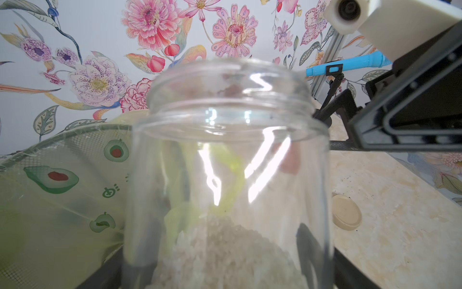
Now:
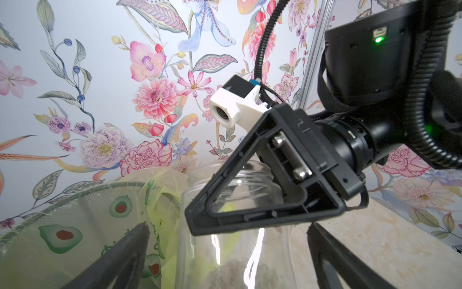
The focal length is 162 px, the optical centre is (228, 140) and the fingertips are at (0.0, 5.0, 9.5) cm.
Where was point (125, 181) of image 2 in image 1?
[116, 124]
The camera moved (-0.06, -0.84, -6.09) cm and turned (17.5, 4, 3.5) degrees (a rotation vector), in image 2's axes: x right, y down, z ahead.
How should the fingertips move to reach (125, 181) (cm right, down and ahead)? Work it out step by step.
In image 1: (116, 124)
Lens distortion: small
Corrected for the turn = (116, 124) rotated by (-17.5, -4, -3.5) degrees = (96, 182)
Shift in x = 96 - 125 = -29 px
Pixels from centre = 96 - 228 = -132 px
Depth = (focal length × move right - pixels from centre × move ahead) / shift = (162 × (-0.06) - (-132) × (-6.09)) / (-29) = (-9.72 - 803.88) / (-29) = -813.6 / (-29) = 28.1 cm
Right of the camera ≈ -17.9 cm
Down from the camera ≈ 6.6 cm
From the fingertips = (right, down, depth) - fingertips = (-17.9, 6.6, 28.1) - (0.0, 5.0, 9.5) = (-17.9, 1.6, 18.6) cm
Between the fingers? no
